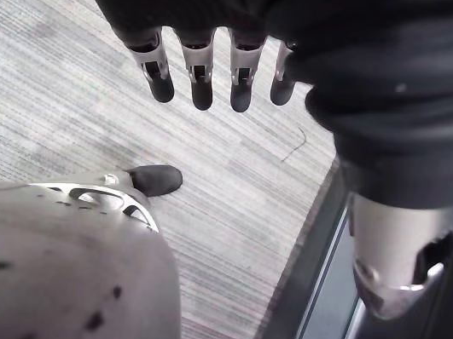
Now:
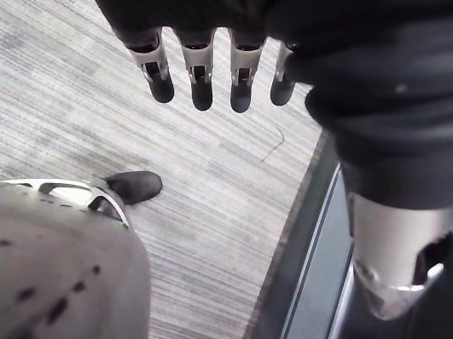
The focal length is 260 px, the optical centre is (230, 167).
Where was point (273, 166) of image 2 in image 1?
[293, 167]
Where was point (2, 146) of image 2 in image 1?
[32, 133]
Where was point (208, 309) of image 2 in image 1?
[221, 306]
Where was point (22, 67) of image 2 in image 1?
[53, 57]
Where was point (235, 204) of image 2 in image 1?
[253, 203]
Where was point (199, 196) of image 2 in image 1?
[218, 193]
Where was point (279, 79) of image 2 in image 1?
on the gripper
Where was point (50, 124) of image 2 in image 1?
[78, 114]
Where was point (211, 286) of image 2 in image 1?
[226, 283]
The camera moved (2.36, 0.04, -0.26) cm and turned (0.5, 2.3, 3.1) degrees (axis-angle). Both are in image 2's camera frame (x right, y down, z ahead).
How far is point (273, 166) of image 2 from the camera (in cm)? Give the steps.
Match in image 1: (293, 167)
Lens distortion: small
With the camera's turn undone = (293, 167) rotated by (-0.5, -2.3, -3.1) degrees = (282, 166)
Disparity in x = 282 - 273 = 9 px, too small to triangulate
Depth ≈ 67.1 cm
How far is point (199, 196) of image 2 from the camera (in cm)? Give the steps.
Match in image 1: (218, 193)
Lens distortion: small
With the camera's turn undone = (218, 193) rotated by (-0.5, -2.3, -3.1) degrees = (209, 196)
Disparity in x = 209 - 199 = 10 px
Pixels from centre = 209 - 230 = -21 px
Depth = (focal length * move right - pixels from centre * move ahead) / disparity = (260 * 2.36 - (-21) * (-0.26)) / 10 = (613.6 - 5.46) / 10 = 608.14 / 10 = 60.8 cm
